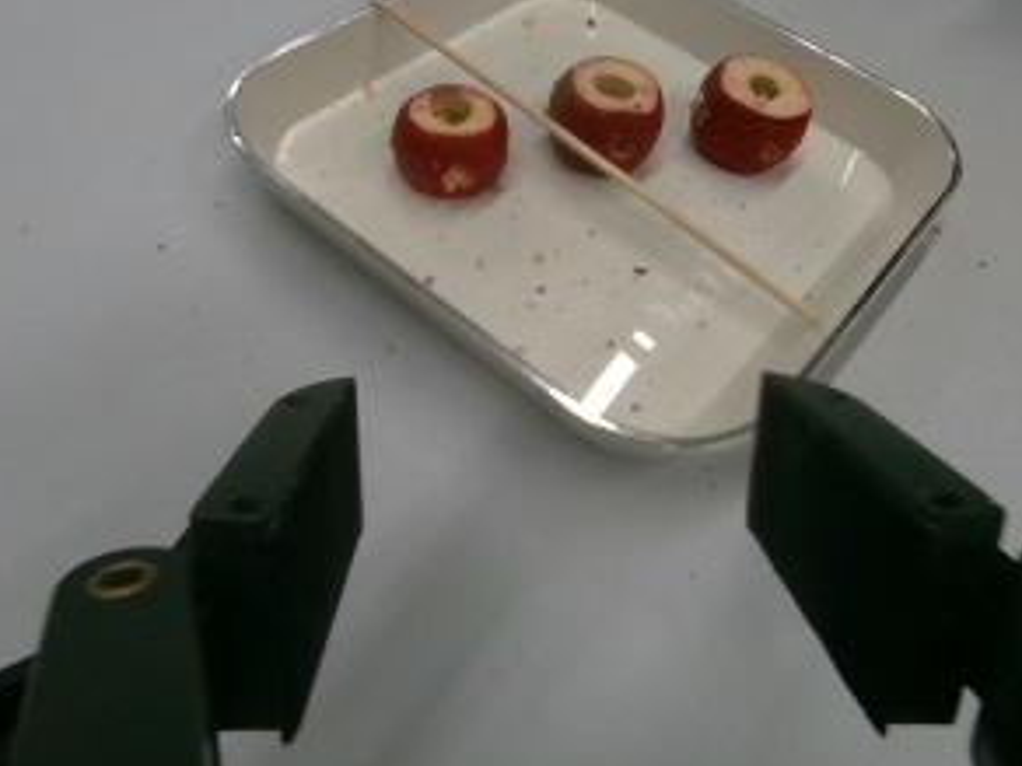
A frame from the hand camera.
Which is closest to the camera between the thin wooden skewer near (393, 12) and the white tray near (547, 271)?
the white tray
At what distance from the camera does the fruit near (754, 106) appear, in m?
0.195 m
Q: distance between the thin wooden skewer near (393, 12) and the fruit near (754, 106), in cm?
10.2 cm
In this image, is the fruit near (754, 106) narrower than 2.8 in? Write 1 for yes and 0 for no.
1
